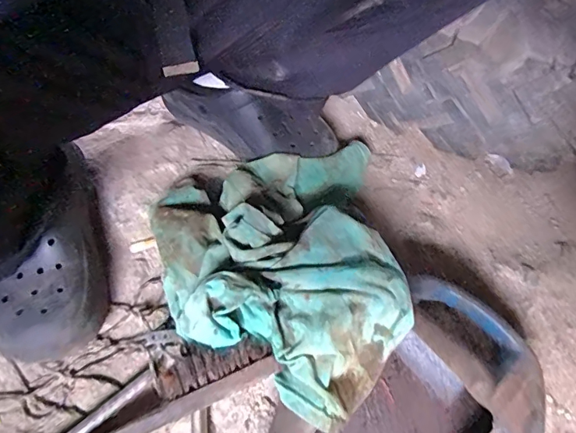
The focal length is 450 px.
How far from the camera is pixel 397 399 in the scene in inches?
19.76

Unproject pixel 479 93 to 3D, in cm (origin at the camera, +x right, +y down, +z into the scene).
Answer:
(21.2, -13.6, 48.0)

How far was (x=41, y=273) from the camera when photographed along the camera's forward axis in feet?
1.572

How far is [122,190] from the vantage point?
58.0 cm

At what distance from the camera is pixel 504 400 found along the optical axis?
42.9cm

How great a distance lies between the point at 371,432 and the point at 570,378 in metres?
0.229

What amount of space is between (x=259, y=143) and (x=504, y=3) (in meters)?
0.320

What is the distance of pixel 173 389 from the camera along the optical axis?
0.461 meters

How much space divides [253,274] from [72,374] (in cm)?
22.5

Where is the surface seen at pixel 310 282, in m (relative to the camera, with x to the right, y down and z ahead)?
(0.022, 0.063, 0.453)

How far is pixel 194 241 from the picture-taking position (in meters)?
0.497

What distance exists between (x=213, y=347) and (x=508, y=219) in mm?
412

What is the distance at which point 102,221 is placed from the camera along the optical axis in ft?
1.866

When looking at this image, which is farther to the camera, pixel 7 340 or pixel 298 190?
pixel 298 190

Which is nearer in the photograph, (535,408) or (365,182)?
(535,408)

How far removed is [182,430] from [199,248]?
0.596 feet

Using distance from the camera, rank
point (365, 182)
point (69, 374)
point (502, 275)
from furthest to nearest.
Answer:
1. point (365, 182)
2. point (502, 275)
3. point (69, 374)

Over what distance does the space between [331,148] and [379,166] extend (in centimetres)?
10.3

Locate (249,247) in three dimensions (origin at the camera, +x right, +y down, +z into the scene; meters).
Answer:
(-0.039, 0.030, 0.467)

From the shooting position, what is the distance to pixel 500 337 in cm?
47.7

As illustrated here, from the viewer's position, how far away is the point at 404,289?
449 mm

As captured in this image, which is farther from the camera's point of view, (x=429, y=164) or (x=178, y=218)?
(x=429, y=164)

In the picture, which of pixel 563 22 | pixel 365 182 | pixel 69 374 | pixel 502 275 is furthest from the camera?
pixel 365 182
